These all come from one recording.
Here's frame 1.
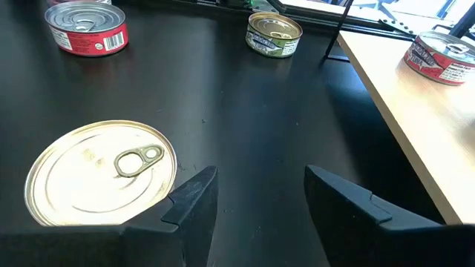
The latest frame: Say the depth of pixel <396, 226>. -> 57 millimetres
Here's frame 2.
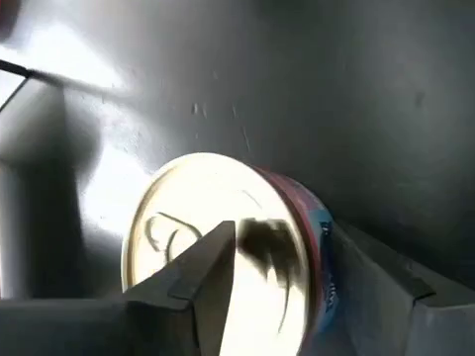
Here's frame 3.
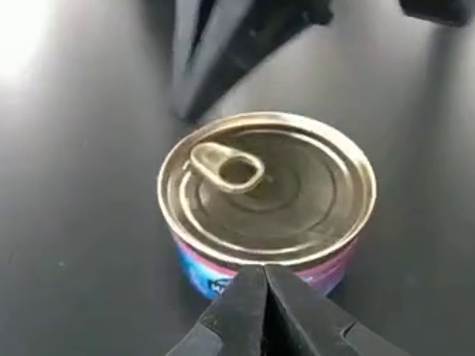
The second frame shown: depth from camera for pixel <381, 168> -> 120 millimetres
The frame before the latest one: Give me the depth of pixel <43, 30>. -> 307 millimetres
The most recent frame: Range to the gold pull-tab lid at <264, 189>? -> 173 millimetres
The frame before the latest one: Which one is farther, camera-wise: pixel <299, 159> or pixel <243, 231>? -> pixel <299, 159>
